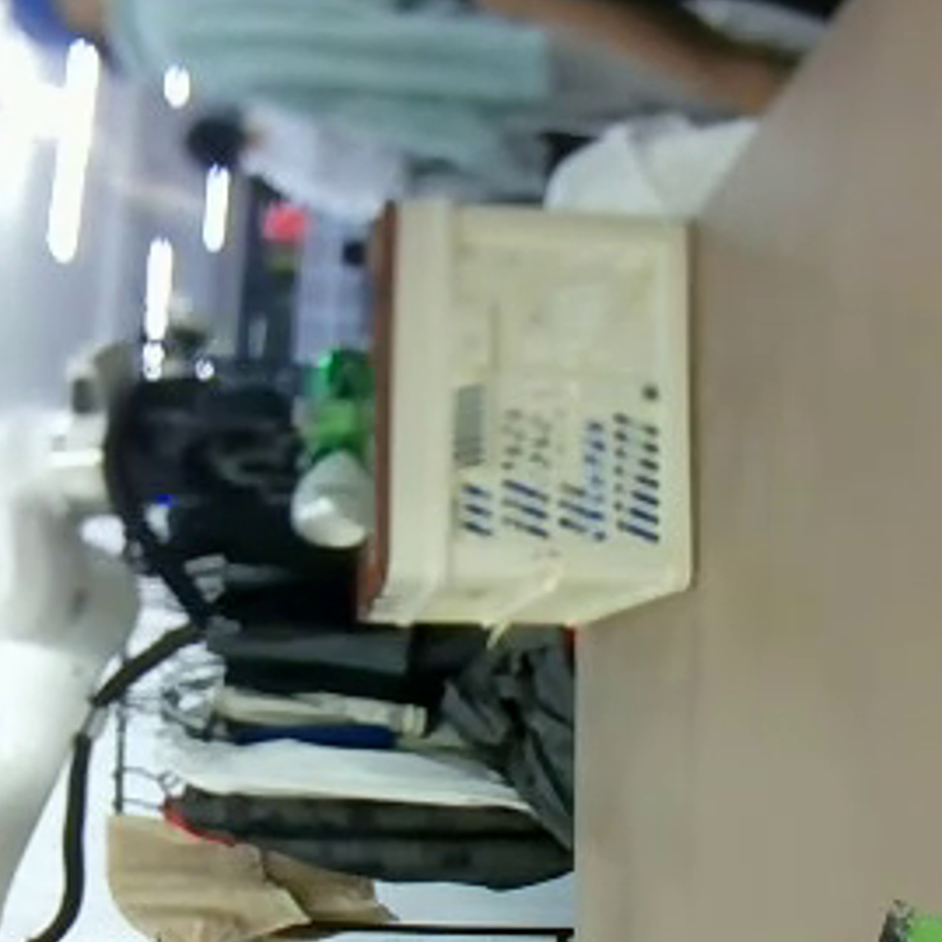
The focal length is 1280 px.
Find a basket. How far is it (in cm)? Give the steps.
Pixel: (530, 323)
Edges: (381, 412), (689, 421)
Size in pixels = √((689 - 381)² + (421 - 412)²) = 308 px
Real size ≈ 20.2 cm
Depth = focal length × real size / size in pixels = 1280 × 20.2 / 308 = 83.9 cm
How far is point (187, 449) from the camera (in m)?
0.916
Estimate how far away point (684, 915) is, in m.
0.813
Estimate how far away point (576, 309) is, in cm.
81.6
